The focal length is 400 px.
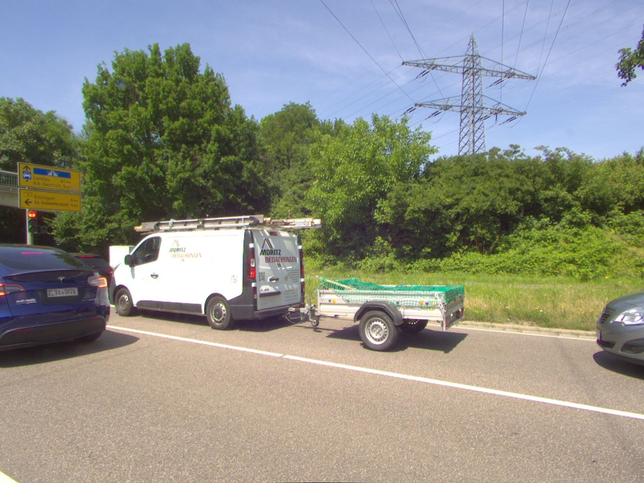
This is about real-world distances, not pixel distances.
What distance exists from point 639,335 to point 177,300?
7.58 metres

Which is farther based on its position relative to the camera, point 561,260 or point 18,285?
point 561,260

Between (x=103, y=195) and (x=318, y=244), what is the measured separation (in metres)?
14.8

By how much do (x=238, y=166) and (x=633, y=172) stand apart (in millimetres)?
21583

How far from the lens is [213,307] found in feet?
25.3

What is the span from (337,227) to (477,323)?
13.6 meters

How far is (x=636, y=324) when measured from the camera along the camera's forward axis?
15.8 feet

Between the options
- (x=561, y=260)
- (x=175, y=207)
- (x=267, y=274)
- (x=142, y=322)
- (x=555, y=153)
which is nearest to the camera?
(x=267, y=274)

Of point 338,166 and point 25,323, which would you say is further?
point 338,166

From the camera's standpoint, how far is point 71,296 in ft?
18.4

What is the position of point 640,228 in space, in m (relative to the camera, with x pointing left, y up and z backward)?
(-13.14, 0.53, -16.44)

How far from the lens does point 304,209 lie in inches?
1023

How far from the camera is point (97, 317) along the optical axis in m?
5.93

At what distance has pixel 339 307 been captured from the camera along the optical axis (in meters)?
6.54

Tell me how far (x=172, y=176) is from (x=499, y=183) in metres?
17.1

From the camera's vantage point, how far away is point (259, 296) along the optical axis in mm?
7357

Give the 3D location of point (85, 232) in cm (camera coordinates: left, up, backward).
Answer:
(1771, 68, -2941)

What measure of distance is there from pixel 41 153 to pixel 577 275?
40.4 meters

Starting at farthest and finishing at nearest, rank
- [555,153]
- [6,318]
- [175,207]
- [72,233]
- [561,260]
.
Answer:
[72,233], [175,207], [555,153], [561,260], [6,318]

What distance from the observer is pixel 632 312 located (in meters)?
4.77

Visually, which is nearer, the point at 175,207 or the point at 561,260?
the point at 561,260

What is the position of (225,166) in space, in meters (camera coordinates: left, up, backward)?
(5.90, 4.41, -24.14)

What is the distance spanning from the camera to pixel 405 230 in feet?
62.1
